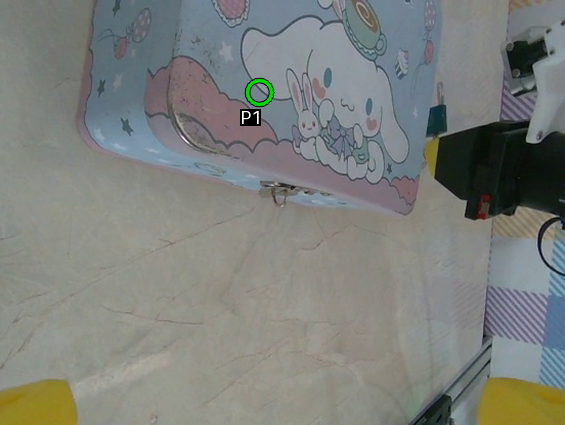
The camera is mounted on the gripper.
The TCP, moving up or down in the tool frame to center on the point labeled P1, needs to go 0.059 m up.
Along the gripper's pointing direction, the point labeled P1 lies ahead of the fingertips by 0.081 m.
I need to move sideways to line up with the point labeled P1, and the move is 0.005 m to the left.
